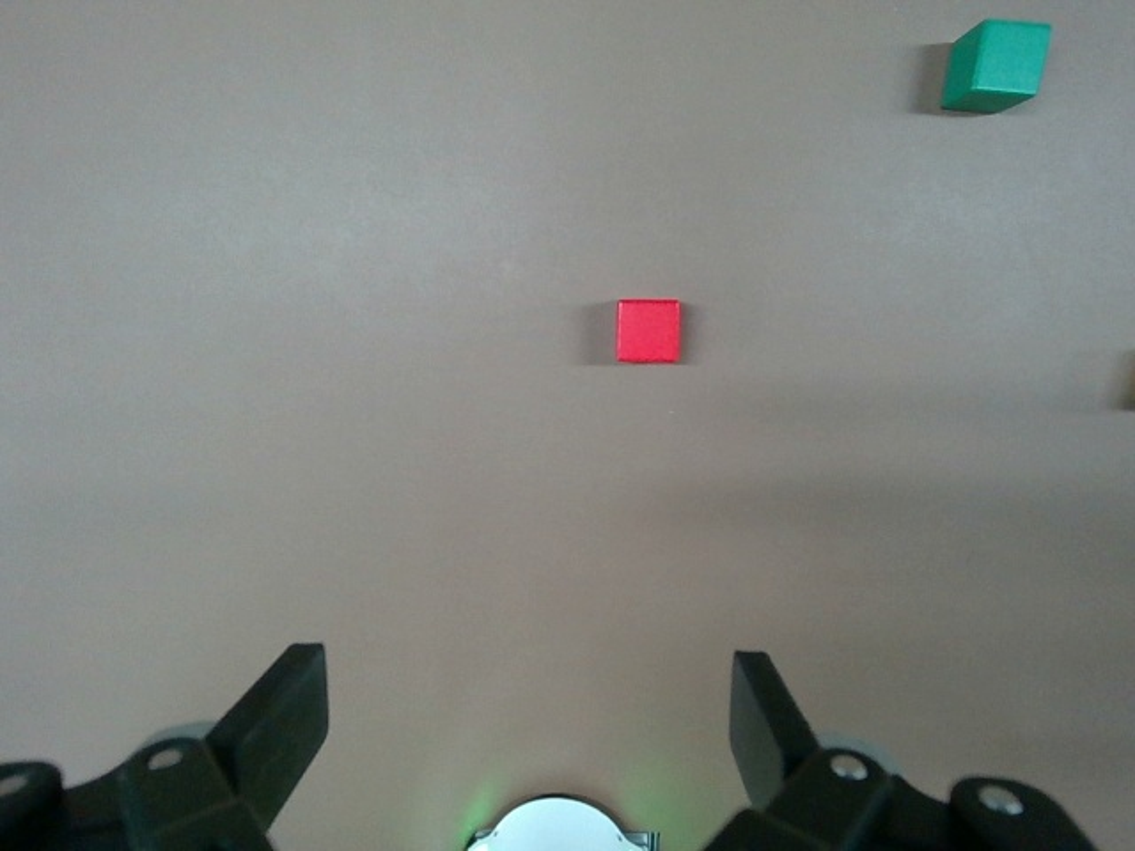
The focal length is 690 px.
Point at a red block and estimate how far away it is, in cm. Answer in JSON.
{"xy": [646, 330], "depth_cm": 55.6}
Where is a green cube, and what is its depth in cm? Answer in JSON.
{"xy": [997, 68], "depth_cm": 50.3}
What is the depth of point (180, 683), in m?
0.691
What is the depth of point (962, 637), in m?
0.640
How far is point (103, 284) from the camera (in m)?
0.618
